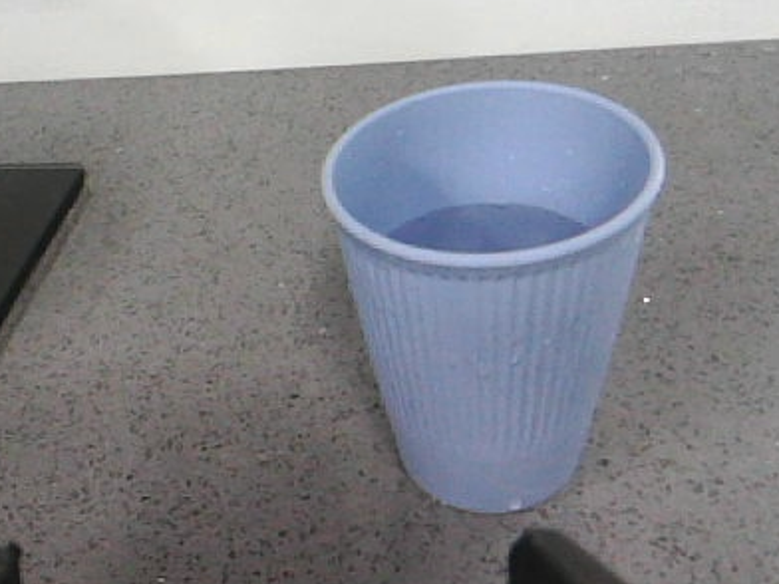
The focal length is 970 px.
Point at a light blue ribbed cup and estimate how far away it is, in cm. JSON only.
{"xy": [489, 344], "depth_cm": 23.3}
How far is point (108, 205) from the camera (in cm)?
46.2
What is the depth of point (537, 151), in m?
0.27
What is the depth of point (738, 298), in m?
0.35
